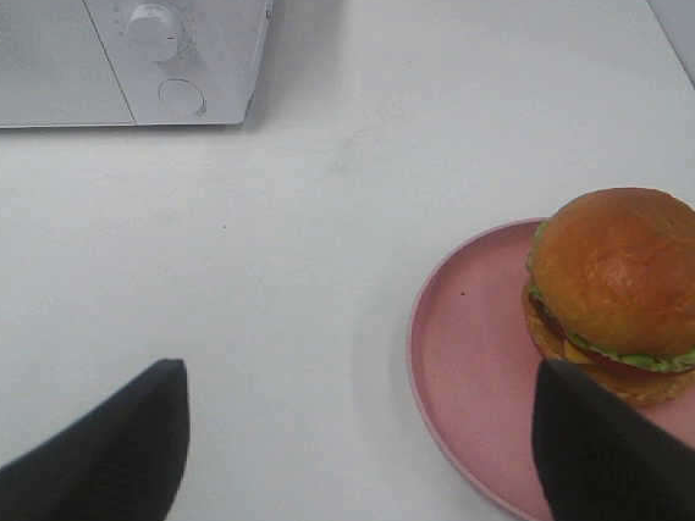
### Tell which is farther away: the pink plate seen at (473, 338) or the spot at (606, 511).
the pink plate seen at (473, 338)

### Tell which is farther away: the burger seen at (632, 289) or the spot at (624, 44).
the spot at (624, 44)

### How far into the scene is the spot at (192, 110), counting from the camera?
approx. 506 millimetres

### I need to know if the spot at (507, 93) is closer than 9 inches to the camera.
nope

